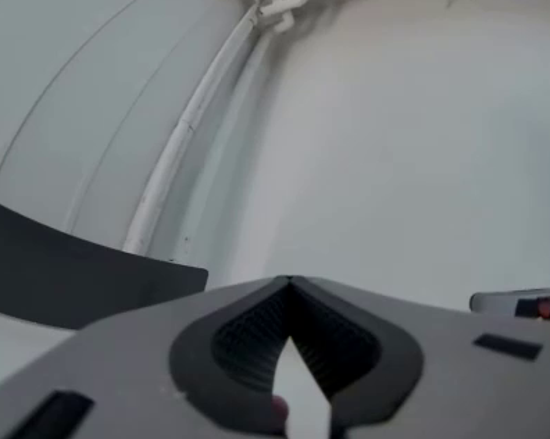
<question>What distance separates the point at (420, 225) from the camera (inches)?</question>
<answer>28.0 in.</answer>
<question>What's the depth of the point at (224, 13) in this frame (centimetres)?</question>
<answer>91.3 cm.</answer>
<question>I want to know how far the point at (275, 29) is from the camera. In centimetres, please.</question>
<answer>121.1 cm.</answer>
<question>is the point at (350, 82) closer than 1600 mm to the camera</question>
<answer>Yes.</answer>
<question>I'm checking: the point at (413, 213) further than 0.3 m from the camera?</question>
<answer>Yes.</answer>
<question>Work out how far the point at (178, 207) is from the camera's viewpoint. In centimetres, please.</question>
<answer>93.6 cm.</answer>
